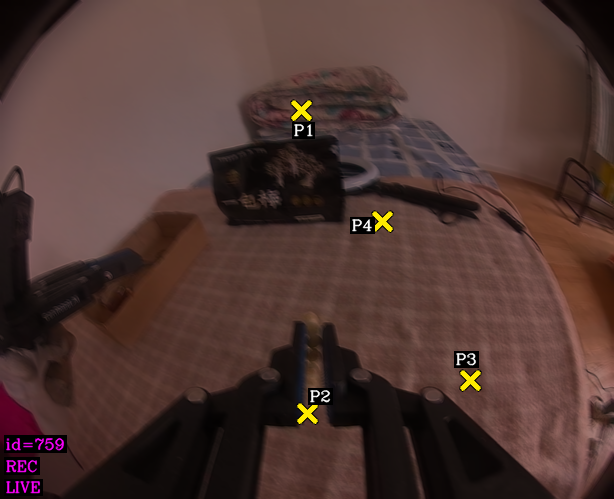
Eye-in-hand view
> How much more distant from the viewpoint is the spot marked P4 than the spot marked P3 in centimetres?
Roughly 21.1 cm.
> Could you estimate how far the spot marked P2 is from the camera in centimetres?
Roughly 19.5 cm.
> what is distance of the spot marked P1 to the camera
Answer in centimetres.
Roughly 94.0 cm.
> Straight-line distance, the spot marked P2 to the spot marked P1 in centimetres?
Roughly 115.1 cm.
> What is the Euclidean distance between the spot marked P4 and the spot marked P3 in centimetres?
Roughly 29.2 cm.
